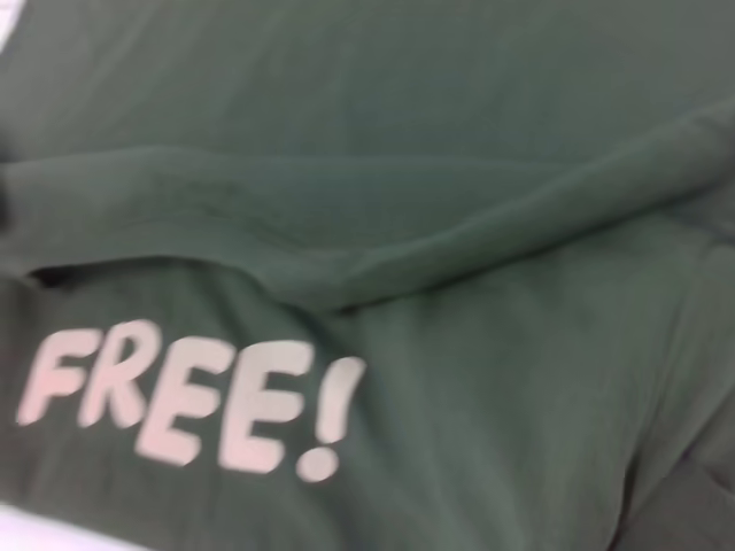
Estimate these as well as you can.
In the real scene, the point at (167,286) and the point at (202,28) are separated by 18.0cm, point to point.
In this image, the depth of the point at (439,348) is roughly 26.1cm.
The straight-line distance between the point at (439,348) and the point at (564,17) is 16.5cm.
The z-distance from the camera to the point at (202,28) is 42.5cm.
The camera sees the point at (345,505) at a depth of 24.8cm.
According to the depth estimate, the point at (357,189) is 31.2cm from the camera.
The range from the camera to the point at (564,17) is 31.6cm.
